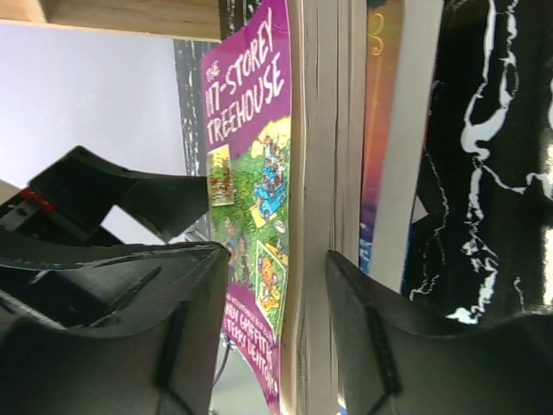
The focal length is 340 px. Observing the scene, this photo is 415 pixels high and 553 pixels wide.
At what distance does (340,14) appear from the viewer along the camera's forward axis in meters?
0.129

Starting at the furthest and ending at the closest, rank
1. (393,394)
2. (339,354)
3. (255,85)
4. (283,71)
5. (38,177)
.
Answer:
(38,177) > (255,85) > (283,71) > (339,354) > (393,394)

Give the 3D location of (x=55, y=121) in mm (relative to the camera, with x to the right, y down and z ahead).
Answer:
(-466, -186, 695)

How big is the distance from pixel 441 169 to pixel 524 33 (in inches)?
2.82

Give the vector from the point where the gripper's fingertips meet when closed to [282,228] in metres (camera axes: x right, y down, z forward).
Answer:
(0.003, -0.011, 0.004)

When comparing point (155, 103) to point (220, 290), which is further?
point (155, 103)

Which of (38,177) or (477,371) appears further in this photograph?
(38,177)

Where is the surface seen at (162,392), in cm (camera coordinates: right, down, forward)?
(-2.3, 3.6, 6.6)

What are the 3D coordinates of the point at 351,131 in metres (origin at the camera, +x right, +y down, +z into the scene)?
(0.029, -0.033, 0.139)

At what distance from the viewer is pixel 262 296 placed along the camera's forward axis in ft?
0.584

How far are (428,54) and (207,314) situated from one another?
0.455 feet

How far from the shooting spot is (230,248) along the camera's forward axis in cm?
21.8

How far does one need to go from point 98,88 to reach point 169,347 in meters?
0.802

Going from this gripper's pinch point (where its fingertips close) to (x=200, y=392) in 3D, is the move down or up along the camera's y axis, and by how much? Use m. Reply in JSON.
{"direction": "down", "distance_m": 0.033}

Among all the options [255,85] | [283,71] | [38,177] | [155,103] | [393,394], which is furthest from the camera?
[155,103]

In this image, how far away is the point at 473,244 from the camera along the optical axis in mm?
179

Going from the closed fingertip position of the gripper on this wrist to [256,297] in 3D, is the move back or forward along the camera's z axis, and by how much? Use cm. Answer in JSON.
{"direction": "forward", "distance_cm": 3.7}

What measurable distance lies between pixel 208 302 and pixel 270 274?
0.064 m

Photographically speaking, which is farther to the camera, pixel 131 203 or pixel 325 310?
pixel 131 203

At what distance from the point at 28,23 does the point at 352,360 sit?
47.5 centimetres

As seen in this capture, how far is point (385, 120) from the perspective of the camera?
0.472 feet

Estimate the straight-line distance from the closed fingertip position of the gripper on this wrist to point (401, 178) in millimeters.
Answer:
68

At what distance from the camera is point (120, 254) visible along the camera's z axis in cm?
16.9

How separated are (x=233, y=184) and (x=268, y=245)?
0.054 metres

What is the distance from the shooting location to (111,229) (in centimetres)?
78.3

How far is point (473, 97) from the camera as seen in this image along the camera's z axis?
0.168 meters

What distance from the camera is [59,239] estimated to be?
220 millimetres
